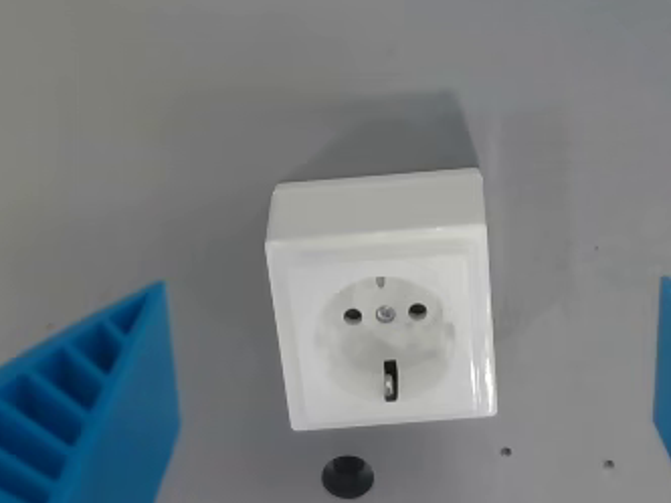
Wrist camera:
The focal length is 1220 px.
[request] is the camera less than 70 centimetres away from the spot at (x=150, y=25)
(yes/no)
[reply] yes
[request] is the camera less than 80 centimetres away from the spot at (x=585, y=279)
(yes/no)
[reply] yes
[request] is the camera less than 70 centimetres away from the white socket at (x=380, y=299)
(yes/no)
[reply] yes
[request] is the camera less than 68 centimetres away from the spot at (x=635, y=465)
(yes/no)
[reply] yes
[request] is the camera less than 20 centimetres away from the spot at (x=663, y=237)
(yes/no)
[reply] no
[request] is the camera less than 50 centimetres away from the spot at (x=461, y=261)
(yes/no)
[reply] yes
